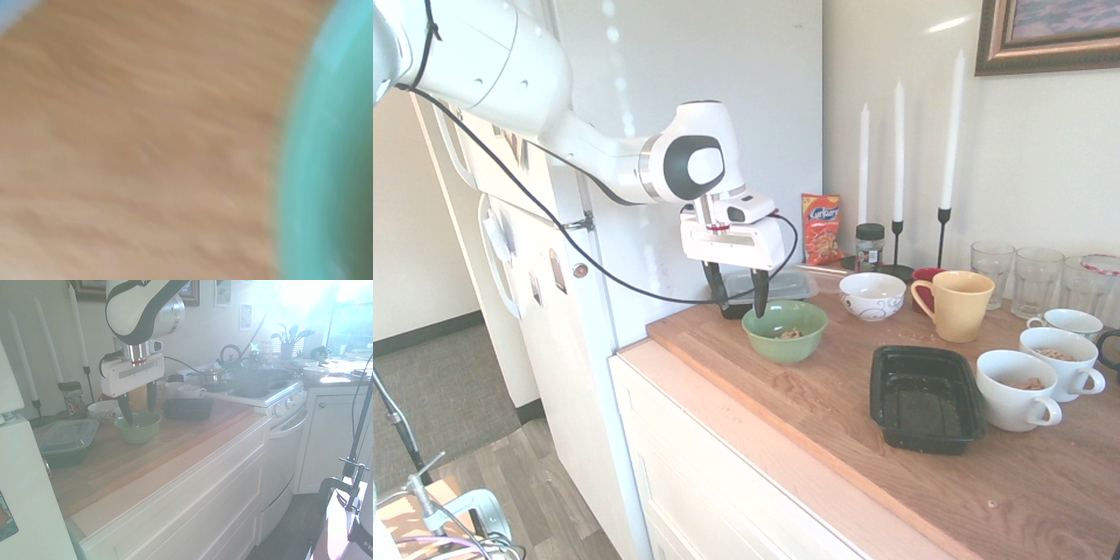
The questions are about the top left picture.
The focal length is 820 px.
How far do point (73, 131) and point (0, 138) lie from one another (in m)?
0.02

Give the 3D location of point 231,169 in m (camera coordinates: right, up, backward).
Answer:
(0.014, -0.009, -0.248)

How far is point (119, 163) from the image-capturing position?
249 millimetres

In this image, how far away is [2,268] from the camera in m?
0.24

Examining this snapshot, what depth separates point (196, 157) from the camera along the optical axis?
0.25 metres

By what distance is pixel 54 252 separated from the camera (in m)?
0.24

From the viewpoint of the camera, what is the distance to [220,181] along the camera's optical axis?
24.7cm

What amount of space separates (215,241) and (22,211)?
2.26 inches

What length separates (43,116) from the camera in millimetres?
251

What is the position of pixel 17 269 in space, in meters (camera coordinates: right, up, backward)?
(-0.049, -0.038, -0.244)

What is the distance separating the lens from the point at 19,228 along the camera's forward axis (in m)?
0.25

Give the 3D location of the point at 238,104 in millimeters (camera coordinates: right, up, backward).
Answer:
(16, 11, -251)

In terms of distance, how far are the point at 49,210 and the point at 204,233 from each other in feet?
0.15

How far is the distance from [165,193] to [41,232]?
0.04 meters

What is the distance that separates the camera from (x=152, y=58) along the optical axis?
0.25 metres

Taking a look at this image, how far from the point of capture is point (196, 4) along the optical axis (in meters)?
0.26

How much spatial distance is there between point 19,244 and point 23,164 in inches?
0.93
